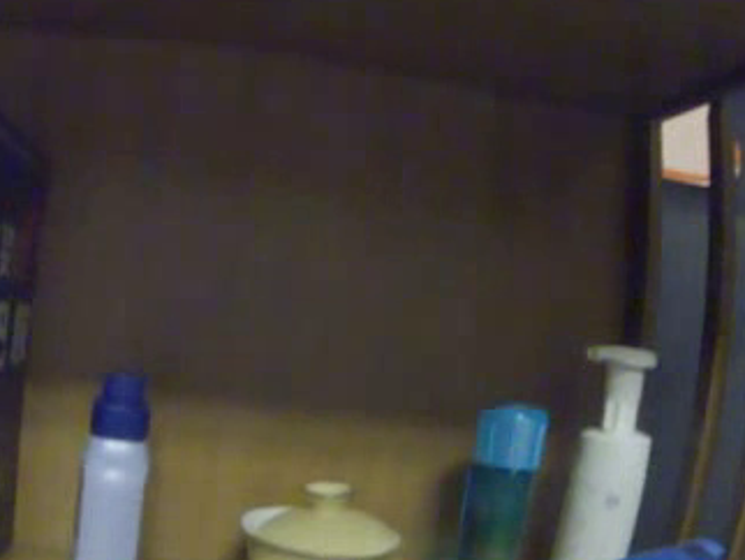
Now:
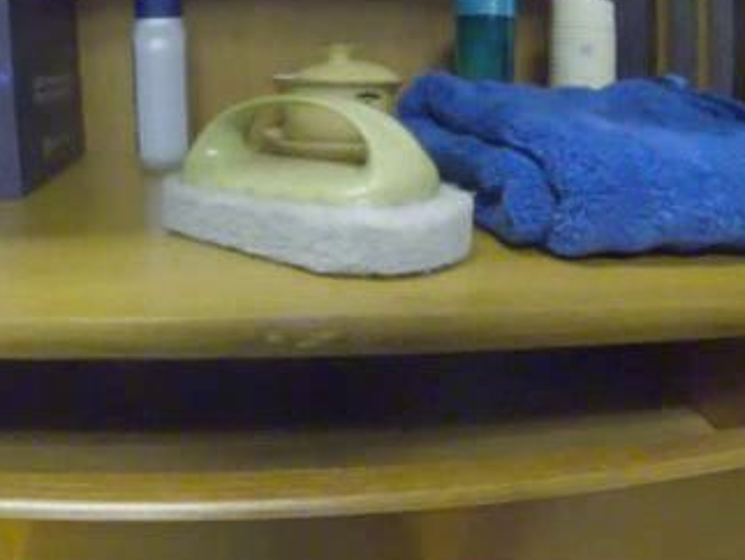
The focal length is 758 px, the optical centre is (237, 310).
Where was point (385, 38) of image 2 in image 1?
[382, 458]
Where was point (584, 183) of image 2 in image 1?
out of view
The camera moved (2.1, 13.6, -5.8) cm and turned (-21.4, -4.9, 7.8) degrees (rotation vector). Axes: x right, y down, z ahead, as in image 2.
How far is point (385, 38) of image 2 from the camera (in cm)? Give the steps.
Same point in image 1: (382, 458)
Lens distortion: too large to triangulate
Depth: about 50.5 cm
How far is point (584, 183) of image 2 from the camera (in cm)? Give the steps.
Same point in image 1: out of view, so can't triangulate
Depth: about 24.1 cm
